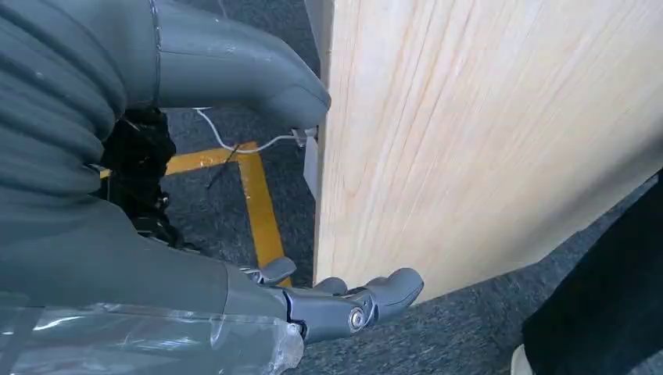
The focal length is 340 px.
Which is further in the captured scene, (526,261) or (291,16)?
(291,16)

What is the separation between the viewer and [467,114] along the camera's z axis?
10.94 inches

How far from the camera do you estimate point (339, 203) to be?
0.321m

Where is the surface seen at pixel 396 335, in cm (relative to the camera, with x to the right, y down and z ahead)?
(14.0, 31.5, 72.9)

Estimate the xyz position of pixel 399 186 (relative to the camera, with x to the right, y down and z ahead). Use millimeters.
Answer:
(66, -4, 333)

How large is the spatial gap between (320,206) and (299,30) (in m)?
1.193

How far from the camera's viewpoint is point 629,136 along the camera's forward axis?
1.395ft

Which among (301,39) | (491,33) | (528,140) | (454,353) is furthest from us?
(301,39)

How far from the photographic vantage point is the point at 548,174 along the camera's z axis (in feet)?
1.432

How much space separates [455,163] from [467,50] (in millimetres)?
132

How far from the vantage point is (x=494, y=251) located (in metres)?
0.648

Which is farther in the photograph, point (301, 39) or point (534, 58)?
point (301, 39)

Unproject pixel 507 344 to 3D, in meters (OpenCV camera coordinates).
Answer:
(0.389, 0.345, 0.745)

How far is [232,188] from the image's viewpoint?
0.899m

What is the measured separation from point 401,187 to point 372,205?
1.38 inches

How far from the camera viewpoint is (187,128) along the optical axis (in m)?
0.990

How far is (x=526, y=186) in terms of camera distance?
439mm

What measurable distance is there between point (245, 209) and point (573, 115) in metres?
0.717

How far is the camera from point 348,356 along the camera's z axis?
694mm

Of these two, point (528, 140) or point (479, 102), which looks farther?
point (528, 140)

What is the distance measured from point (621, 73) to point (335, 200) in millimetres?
287

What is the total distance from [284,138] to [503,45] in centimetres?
82.8

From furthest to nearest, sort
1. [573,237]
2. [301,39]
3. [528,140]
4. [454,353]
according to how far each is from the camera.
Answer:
[301,39] > [573,237] > [454,353] > [528,140]
